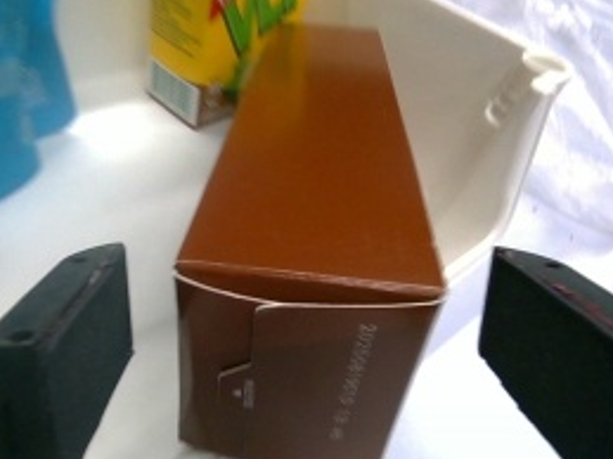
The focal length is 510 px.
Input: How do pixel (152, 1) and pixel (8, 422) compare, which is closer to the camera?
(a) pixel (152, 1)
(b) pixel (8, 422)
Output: (b) pixel (8, 422)
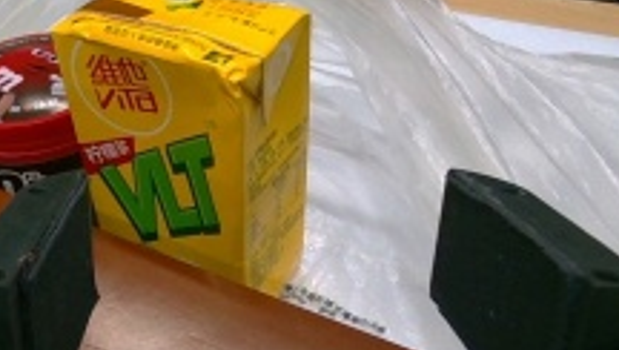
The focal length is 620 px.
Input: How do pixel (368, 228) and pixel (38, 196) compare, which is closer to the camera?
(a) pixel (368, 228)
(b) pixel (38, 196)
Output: (b) pixel (38, 196)
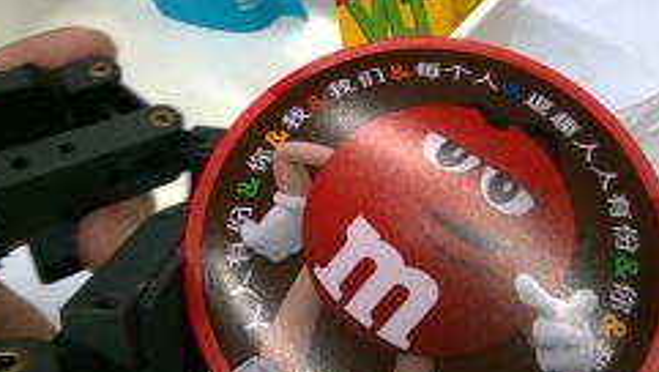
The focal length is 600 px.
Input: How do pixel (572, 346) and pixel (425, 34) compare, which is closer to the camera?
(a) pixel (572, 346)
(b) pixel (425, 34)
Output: (a) pixel (572, 346)
